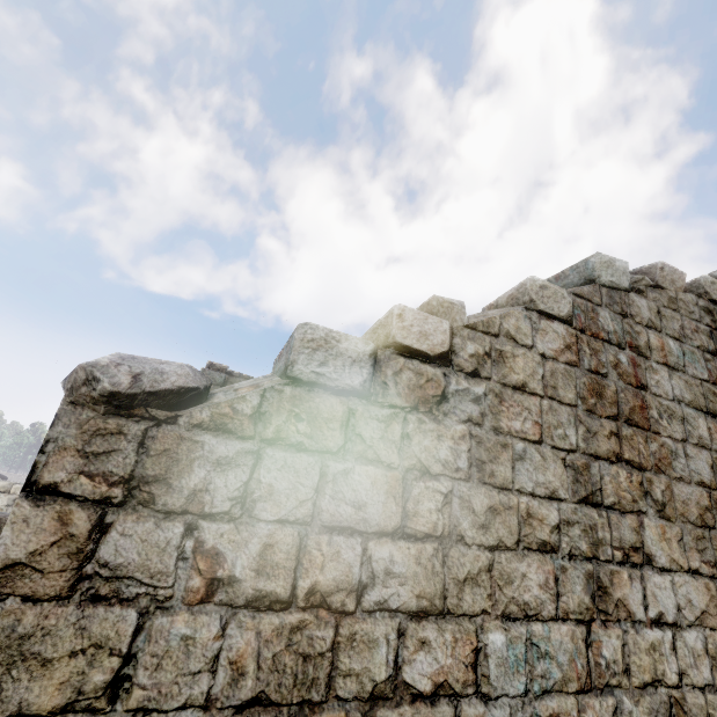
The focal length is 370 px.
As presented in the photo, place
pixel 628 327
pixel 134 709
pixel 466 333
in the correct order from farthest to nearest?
pixel 628 327
pixel 466 333
pixel 134 709

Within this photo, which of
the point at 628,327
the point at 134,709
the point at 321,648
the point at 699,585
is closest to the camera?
the point at 134,709

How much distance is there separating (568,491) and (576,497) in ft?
0.36

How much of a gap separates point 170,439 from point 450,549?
85.0 inches

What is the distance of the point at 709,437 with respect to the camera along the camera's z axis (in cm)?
465

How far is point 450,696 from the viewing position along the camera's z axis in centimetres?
250

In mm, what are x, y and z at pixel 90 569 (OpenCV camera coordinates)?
(-1412, 1116, 1954)

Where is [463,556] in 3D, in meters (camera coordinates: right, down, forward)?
(0.81, 1.53, 2.86)

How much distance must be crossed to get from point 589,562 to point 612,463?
41.6 inches

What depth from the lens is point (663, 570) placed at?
368 centimetres

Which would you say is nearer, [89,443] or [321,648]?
[89,443]

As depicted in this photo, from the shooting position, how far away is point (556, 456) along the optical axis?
355 cm

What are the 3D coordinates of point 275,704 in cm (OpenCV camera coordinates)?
(-47, 197, 210)

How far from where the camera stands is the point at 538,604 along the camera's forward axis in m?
2.99

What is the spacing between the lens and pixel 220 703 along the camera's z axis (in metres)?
2.00

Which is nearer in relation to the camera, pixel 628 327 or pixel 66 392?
pixel 66 392

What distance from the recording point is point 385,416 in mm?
2938

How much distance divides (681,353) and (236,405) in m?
5.74

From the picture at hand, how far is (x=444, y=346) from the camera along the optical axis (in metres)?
3.35

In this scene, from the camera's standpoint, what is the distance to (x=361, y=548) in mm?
2560

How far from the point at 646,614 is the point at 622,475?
48.6 inches

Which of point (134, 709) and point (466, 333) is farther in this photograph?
point (466, 333)

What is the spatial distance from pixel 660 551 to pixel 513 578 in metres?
1.97
